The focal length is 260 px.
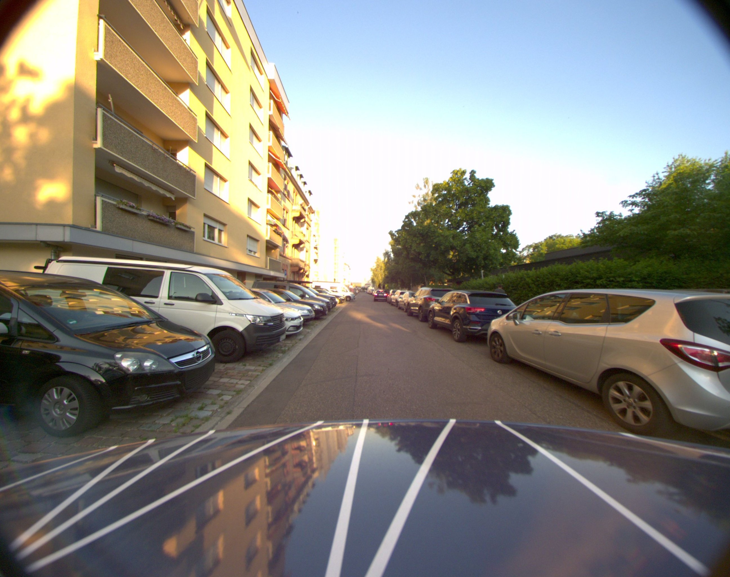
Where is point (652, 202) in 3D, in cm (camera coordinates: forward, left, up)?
(1039, -1160, 358)

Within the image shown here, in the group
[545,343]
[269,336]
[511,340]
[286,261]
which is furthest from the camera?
[286,261]

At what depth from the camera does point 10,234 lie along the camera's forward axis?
6773 mm

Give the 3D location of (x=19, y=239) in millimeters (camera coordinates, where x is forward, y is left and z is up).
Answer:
(6788, 9182, 1364)

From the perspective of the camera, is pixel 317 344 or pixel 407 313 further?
pixel 407 313

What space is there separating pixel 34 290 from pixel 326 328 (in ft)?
27.4

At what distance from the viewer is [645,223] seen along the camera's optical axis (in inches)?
420

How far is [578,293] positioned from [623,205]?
180 inches

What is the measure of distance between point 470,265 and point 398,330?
15150 millimetres

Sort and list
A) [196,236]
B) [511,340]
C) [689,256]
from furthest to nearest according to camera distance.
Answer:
[196,236] > [689,256] > [511,340]

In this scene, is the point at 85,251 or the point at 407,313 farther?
the point at 407,313

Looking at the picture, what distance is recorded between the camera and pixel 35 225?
24.4ft

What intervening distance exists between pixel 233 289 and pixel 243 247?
13.3 m

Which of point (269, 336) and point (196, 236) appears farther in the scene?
point (196, 236)

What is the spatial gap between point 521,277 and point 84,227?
685 inches

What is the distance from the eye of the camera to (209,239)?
49.2ft

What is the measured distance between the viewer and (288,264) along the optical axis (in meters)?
29.5

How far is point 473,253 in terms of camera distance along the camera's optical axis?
1989 cm

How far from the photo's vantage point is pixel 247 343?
5168 mm

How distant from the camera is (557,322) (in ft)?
12.9

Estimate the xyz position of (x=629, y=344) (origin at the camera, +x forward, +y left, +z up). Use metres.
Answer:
(2.82, -2.89, -0.59)

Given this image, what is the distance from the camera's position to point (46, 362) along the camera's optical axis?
2.53 meters

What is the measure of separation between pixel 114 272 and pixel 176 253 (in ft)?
21.5
